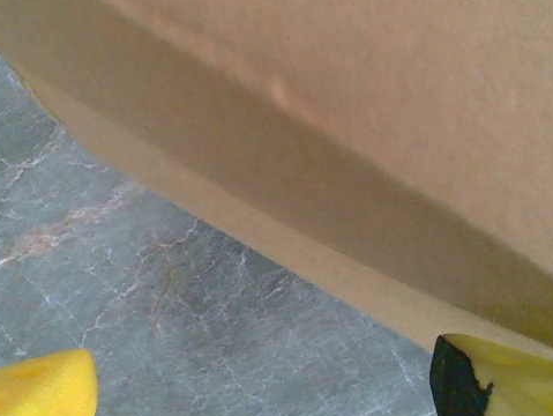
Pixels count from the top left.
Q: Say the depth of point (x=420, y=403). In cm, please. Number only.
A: 20.4
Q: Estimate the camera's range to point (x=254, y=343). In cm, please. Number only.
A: 19.5
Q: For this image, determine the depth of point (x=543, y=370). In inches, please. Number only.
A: 2.9
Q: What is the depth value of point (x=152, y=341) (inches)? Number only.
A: 7.5
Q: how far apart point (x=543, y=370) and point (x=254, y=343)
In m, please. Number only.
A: 0.135
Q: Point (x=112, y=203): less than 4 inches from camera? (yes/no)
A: No
